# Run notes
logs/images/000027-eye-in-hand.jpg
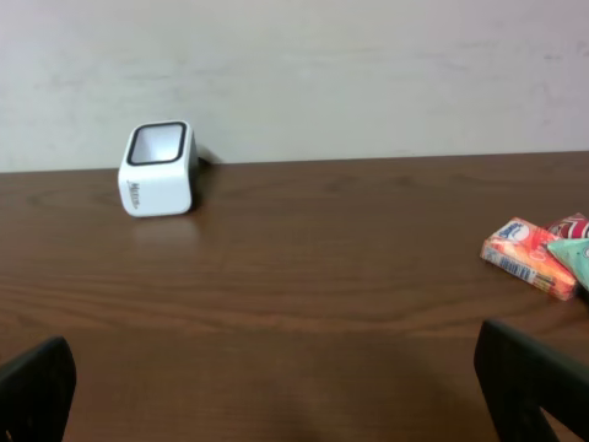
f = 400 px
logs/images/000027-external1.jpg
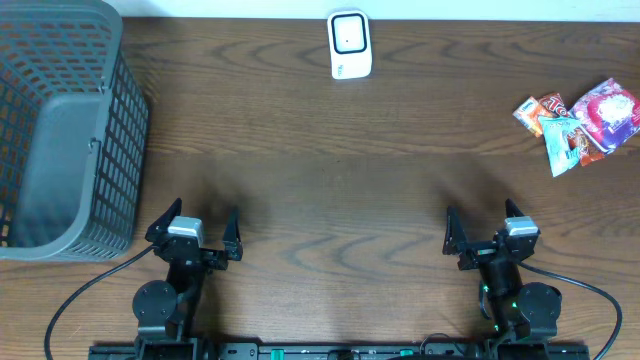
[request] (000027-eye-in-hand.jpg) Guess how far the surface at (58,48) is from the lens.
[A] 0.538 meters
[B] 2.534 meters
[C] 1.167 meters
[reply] [A] 0.538 meters
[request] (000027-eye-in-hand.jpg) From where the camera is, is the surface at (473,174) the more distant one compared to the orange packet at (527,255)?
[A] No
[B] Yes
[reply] [B] Yes
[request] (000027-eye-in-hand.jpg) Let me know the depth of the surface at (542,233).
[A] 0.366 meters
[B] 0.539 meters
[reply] [A] 0.366 meters
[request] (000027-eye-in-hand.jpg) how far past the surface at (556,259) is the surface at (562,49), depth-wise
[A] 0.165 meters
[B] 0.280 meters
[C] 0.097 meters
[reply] [A] 0.165 meters
